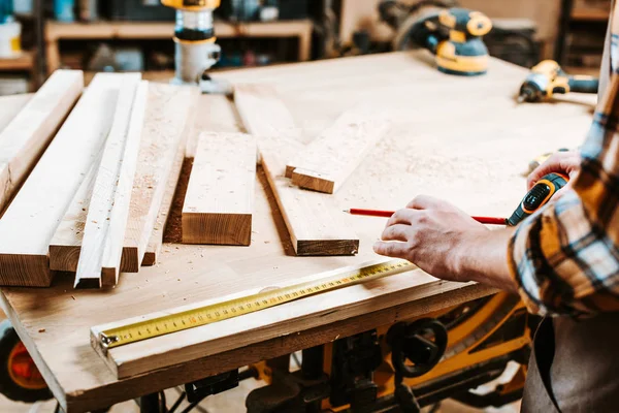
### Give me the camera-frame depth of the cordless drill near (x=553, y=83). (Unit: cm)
175.9 centimeters

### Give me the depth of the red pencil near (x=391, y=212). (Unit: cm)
124.1 centimeters

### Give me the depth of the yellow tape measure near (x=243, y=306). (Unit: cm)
105.6 centimeters

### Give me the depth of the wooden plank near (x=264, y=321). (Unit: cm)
103.8 centimeters

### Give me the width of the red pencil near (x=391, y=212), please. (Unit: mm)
7 millimeters

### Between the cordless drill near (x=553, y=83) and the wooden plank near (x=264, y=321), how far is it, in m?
0.918 meters

